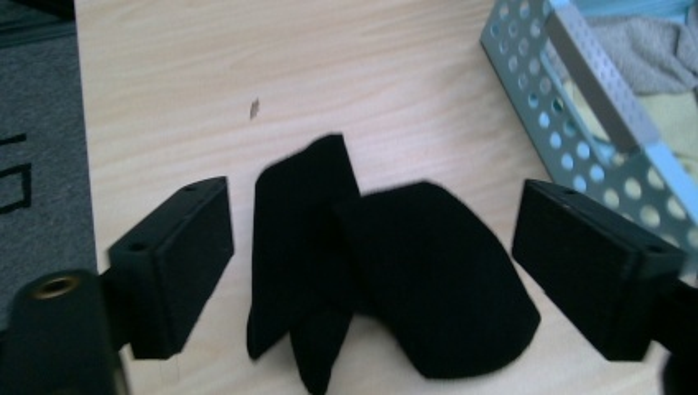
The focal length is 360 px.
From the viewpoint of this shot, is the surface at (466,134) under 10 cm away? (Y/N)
N
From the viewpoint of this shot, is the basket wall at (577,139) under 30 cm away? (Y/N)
Y
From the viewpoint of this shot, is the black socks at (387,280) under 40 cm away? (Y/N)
Y
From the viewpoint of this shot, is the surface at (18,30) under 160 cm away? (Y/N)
Y
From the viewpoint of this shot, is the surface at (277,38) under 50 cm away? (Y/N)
Y
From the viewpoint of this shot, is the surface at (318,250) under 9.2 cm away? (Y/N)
N
